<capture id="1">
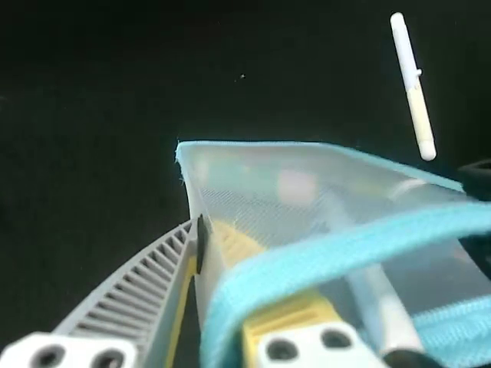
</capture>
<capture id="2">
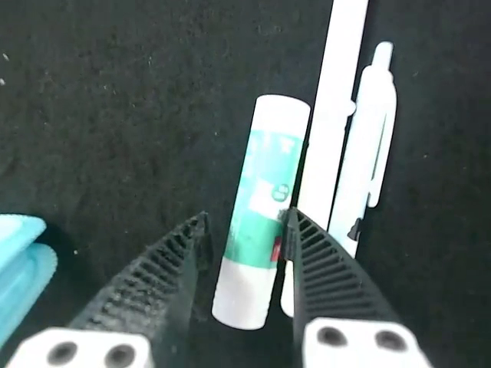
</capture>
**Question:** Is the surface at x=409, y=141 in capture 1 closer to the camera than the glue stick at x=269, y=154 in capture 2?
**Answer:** no

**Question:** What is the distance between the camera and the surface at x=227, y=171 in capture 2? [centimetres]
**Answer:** 14.2

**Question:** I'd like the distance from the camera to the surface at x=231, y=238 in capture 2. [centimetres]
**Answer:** 13.1

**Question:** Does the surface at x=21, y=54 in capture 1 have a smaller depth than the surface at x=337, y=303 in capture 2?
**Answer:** no

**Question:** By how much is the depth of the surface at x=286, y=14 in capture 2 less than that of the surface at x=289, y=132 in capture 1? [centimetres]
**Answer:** 16.1

